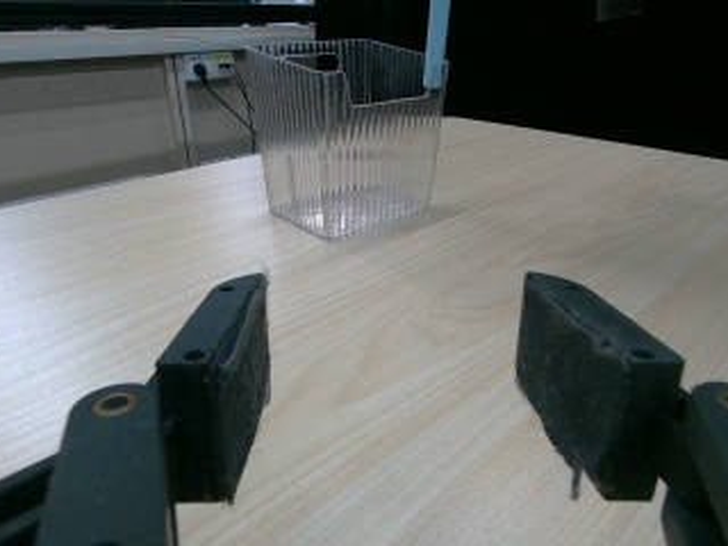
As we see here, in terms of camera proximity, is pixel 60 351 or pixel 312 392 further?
pixel 60 351

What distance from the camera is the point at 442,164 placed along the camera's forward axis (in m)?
0.485

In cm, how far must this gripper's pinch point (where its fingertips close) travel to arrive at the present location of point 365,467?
7.6

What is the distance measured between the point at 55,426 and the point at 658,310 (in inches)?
10.86

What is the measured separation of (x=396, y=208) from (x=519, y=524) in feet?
0.776

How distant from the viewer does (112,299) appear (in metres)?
0.259

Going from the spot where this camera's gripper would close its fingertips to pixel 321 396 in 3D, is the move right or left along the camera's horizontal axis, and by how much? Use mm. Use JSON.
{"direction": "left", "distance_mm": 24}

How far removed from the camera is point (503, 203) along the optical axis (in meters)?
0.391

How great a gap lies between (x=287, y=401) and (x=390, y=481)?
0.052 m

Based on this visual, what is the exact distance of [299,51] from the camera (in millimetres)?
356

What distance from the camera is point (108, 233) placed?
1.105 ft

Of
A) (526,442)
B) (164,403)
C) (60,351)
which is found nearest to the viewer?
(164,403)

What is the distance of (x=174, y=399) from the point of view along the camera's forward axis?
0.224 feet

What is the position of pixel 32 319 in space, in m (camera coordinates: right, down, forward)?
(-0.165, 0.023, 0.241)

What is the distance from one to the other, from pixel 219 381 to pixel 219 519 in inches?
3.90

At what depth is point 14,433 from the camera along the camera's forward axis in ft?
0.571

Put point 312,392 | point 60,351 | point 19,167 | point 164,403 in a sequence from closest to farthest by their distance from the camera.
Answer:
point 164,403 → point 312,392 → point 60,351 → point 19,167

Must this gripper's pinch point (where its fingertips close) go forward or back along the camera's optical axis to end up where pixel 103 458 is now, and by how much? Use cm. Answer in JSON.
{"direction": "back", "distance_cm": 5.7}

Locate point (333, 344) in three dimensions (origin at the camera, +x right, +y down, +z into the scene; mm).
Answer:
(-14, 32, 224)

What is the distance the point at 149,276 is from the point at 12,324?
0.229 feet

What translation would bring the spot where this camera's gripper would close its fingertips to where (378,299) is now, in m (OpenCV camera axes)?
(0.000, 0.006, 0.148)

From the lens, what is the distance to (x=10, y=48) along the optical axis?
118.2 cm

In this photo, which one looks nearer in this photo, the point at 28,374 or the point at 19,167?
the point at 28,374

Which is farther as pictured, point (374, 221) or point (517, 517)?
point (374, 221)

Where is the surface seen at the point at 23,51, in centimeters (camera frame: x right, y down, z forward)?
(-84.5, -55.1, 120.0)

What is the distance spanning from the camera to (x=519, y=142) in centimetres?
57.2

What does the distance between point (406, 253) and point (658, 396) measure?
9.54 inches
